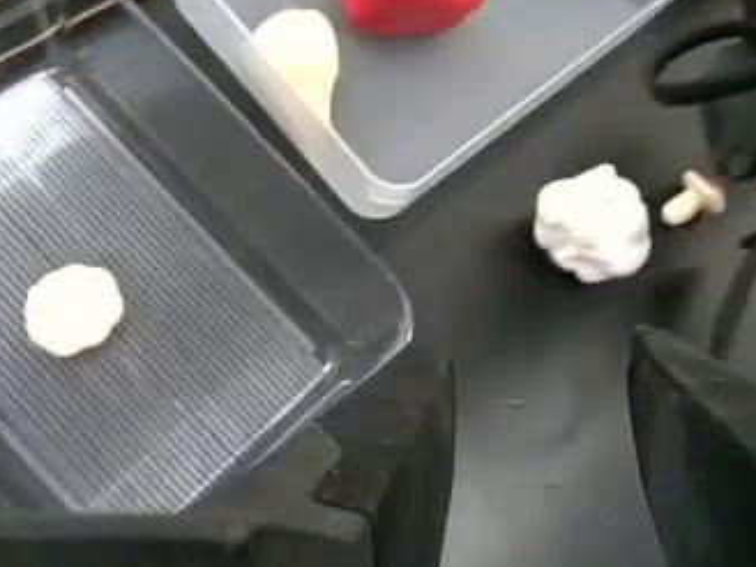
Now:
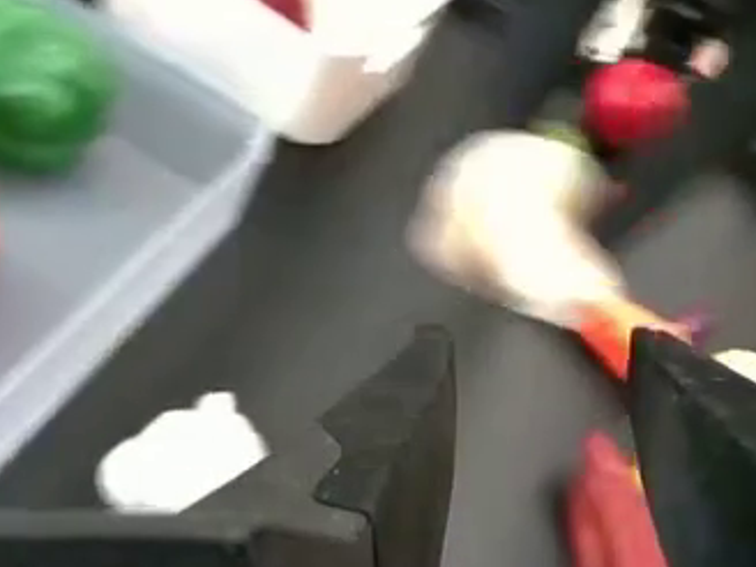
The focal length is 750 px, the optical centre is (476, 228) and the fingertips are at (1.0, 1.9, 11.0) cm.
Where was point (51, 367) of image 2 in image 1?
[513, 116]
